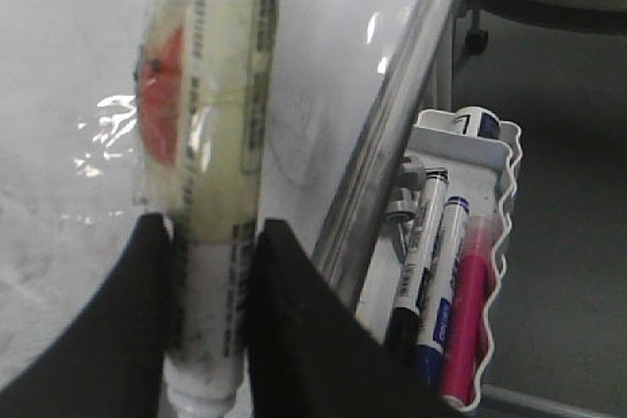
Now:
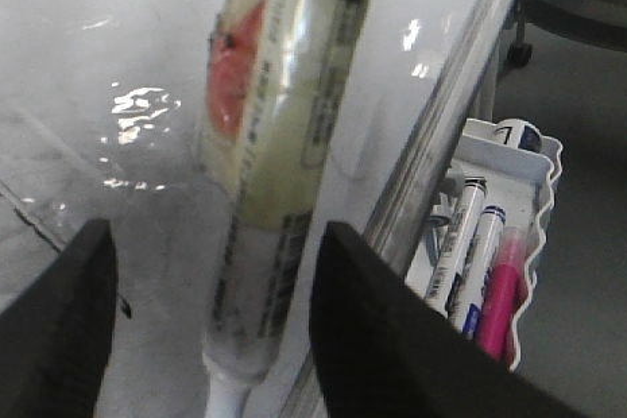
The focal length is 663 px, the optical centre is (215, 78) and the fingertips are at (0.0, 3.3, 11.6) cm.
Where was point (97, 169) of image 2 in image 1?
[22, 205]
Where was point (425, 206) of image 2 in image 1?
[380, 206]
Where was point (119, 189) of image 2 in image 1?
[48, 225]
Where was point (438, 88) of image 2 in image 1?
[387, 84]
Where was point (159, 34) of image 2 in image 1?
[86, 53]
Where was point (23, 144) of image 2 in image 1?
out of view
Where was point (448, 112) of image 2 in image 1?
[397, 108]
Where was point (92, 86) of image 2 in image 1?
[12, 116]
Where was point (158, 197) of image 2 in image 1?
[92, 229]
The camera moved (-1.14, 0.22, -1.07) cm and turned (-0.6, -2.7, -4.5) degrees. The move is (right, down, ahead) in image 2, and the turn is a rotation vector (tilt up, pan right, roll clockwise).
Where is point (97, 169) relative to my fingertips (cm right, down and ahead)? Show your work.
Match in image 1: (22, 205)
Lens distortion: small
With the camera's turn undone = (22, 205) rotated by (0.6, 2.7, 4.5) degrees = (47, 182)
Disparity in x = 47 − 97 = -50 px
Pixels from centre = 47 − 215 = -168 px
Depth = (focal length × move right − pixels from centre × move ahead) ÷ disparity = (663 × (-1.14) − (-168) × (-1.07)) ÷ (-50) = (-755.82 − 179.76) ÷ (-50) = -935.58 ÷ (-50) = 18.7 cm
Right of the camera = (x − centre x) × depth ÷ focal length = (97 − 215) × 18.7 ÷ 663 = -3.3 cm
Down from the camera = (y − centre y) × depth ÷ focal length = (169 − 78) × 18.7 ÷ 663 = 2.6 cm
From the fingertips = (right, down, depth) − fingertips = (-3.3, 2.6, 18.7) − (0.0, 3.3, 11.6) = (-3.3, -0.7, 7.1) cm
Between the fingers? no
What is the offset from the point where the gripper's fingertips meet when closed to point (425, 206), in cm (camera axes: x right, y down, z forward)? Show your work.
Match in image 1: (380, 206)
Lens distortion: small
With the camera's turn undone = (380, 206) rotated by (0.6, 2.7, 4.5) degrees = (403, 214)
Disparity in x = 403 − 425 = -22 px
Pixels from centre = 403 − 215 = 188 px
Depth = (focal length × move right − pixels from centre × move ahead) ÷ disparity = (663 × (-1.14) − 188 × (-1.07)) ÷ (-22) = (-755.82 − (-201.16)) ÷ (-22) = -554.66 ÷ (-22) = 25.2 cm
Right of the camera = (x − centre x) × depth ÷ focal length = (425 − 215) × 25.2 ÷ 663 = 8.0 cm
Down from the camera = (y − centre y) × depth ÷ focal length = (206 − 78) × 25.2 ÷ 663 = 4.9 cm
From the fingertips = (right, down, depth) − fingertips = (8.0, 4.9, 25.2) − (0.0, 3.3, 11.6) = (8.0, 1.6, 13.6) cm
Between the fingers? no
